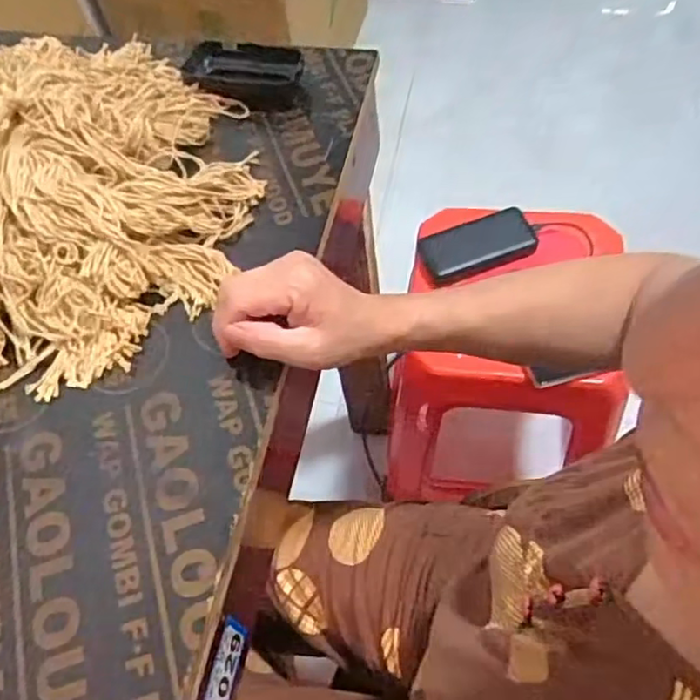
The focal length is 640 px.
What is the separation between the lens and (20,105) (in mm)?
520

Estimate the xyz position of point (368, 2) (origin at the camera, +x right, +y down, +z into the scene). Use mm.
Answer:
(58, -1069, 1970)

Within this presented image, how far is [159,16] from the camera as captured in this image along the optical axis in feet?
4.909

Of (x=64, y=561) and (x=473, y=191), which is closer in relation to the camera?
(x=64, y=561)

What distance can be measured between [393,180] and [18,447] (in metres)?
1.691

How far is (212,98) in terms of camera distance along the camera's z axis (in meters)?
0.584

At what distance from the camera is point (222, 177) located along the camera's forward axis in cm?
52.7

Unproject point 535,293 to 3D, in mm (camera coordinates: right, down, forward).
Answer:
(136, -41, 468)

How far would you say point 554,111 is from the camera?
216.9cm

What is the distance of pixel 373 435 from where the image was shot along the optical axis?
1.272 metres

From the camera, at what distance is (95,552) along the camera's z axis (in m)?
0.394

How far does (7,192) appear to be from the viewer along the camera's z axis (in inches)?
19.17

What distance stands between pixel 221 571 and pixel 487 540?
0.265 m

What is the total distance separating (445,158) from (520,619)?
1.829m

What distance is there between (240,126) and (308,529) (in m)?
0.385

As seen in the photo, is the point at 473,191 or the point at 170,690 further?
the point at 473,191

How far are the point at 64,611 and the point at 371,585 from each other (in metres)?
0.285

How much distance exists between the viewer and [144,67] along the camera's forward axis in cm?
61.9

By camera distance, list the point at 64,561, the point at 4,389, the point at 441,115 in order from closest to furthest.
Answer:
the point at 64,561 < the point at 4,389 < the point at 441,115

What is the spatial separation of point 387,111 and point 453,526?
154.6 centimetres

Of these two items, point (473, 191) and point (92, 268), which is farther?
point (473, 191)

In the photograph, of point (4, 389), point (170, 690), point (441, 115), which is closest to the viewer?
point (170, 690)

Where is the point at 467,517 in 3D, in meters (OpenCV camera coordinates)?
(0.106, 0.152, 0.582)
